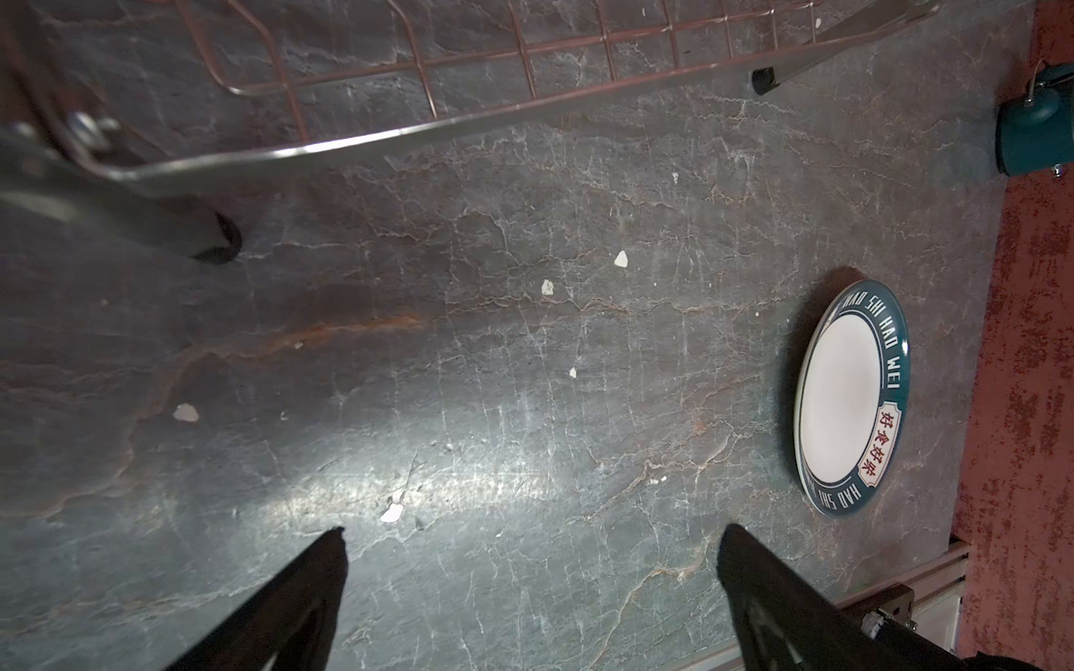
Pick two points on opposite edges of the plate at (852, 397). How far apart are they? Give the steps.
Physical span ≈ 17.7 cm
Opposite edges: (833, 515), (870, 280)
Span in pixels = √((870 - 833)² + (515 - 280)²) = 238 px
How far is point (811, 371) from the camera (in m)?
0.286
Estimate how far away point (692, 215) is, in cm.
22.7
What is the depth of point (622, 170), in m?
0.200
